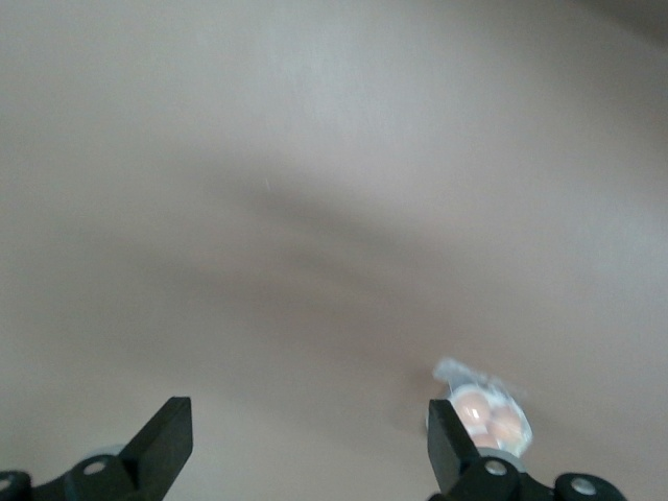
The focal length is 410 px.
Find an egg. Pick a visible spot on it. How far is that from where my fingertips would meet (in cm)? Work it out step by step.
Where the fingertips would meet: pixel (311, 407), depth ≈ 16.4 cm
Egg: pixel (472, 406), depth ≈ 49.1 cm
Ahead = object depth - fingertip depth = 49.1 - 16.4 = 32.7 cm
Right of the fingertips ≈ 17.5 cm
Down from the fingertips ≈ 12.3 cm
Straight-line distance = sqrt(ahead^2 + right^2 + down^2) = sqrt(32.7^2 + 17.5^2 + 12.3^2) = 39.1 cm
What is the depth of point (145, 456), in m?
0.115
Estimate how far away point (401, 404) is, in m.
0.549
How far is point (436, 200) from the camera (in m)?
0.467
